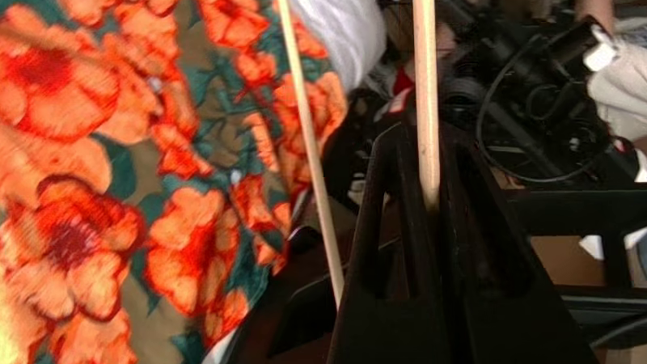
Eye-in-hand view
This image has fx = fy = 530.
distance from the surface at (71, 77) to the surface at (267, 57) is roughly 23 centimeters
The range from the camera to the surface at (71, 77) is 40 centimeters.
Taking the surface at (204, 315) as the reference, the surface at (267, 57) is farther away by 14 centimeters.
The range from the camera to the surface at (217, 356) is 47 centimeters.
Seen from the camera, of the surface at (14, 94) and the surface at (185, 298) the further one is the surface at (185, 298).
